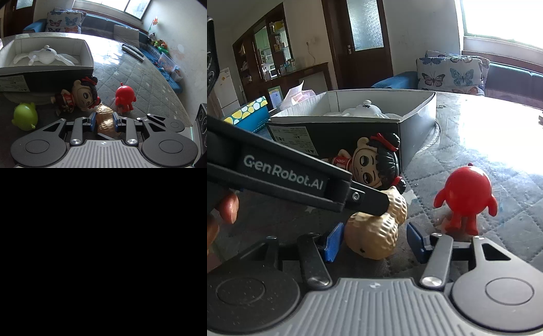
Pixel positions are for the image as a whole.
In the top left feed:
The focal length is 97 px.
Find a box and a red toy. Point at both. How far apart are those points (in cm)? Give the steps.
Box: at (89, 54), depth: about 22.9 cm
Red toy: at (124, 98), depth: about 22.1 cm
Gap across the image: about 13.8 cm
Depth gap = 22.9 - 22.1 = 0.8 cm
Distance = sqrt(gap across the image^2 + depth gap^2) = sqrt(13.8^2 + 0.8^2) = 13.8 cm
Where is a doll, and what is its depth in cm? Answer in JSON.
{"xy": [80, 95], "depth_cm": 16.7}
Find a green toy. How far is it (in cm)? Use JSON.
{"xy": [25, 116], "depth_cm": 10.8}
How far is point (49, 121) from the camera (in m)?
0.160
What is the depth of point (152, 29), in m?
1.969
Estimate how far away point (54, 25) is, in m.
1.090
